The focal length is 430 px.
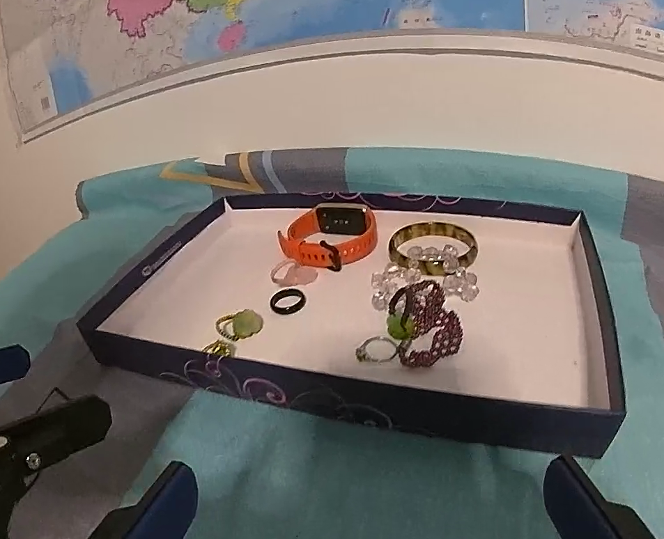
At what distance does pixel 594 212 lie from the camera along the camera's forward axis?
12.33 inches

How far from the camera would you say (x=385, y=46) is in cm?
34.3

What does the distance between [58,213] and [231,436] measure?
68.9cm

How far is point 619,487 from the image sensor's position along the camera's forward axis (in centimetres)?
12.7

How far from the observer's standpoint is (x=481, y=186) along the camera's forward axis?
0.35 meters

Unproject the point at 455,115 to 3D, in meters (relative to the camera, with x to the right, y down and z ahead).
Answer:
(0.105, -0.140, 0.351)

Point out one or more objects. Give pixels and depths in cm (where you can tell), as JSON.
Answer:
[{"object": "brown bangle", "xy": [433, 244]}, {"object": "shallow dark-blue box", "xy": [366, 414], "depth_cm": 17.4}, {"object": "black ring", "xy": [290, 303]}, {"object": "silver ring", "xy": [377, 352]}, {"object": "clear bead bracelet", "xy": [452, 284]}, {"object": "orange smartwatch", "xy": [328, 244]}]

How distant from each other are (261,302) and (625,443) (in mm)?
224

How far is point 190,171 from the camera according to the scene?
0.47 m

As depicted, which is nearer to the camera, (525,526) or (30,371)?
(525,526)

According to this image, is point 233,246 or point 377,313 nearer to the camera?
point 377,313

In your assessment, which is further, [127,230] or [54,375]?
[127,230]

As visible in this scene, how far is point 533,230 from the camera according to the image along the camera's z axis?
0.29 meters

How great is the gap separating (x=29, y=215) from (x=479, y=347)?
88.0 centimetres

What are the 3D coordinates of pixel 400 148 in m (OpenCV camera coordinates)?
(0.061, -0.114, 0.383)

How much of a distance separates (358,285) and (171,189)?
0.33 m

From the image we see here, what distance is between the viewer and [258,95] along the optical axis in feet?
1.36

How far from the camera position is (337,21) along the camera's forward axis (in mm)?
347
